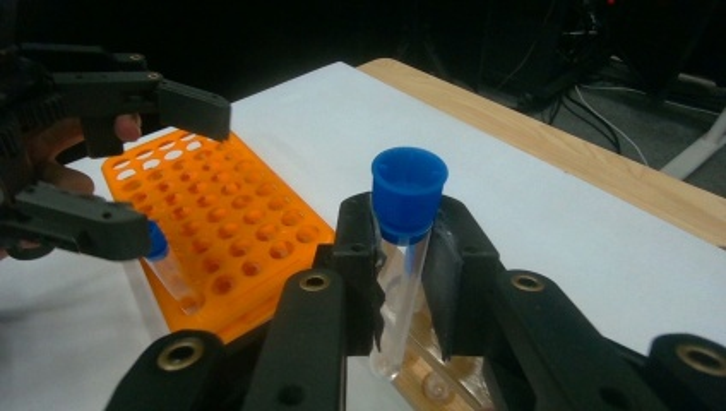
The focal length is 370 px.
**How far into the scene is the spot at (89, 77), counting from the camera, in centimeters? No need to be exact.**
19 cm

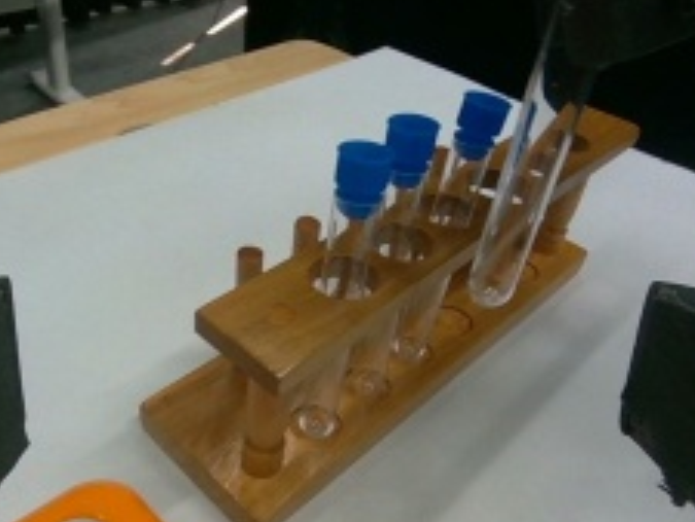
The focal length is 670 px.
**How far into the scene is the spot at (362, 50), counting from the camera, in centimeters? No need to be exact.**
142 cm

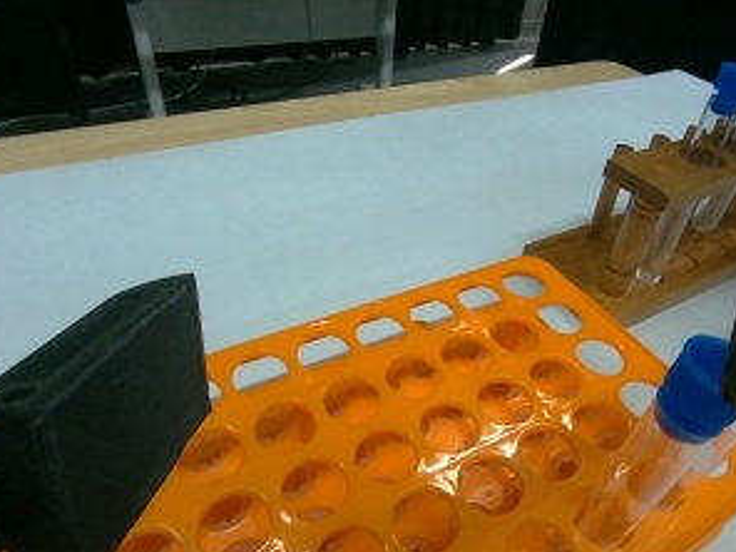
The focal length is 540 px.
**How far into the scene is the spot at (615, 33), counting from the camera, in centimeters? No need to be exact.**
133 cm

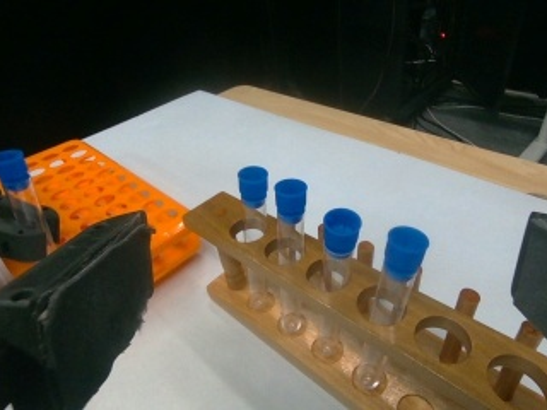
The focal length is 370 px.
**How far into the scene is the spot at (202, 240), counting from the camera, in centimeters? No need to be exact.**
35 cm

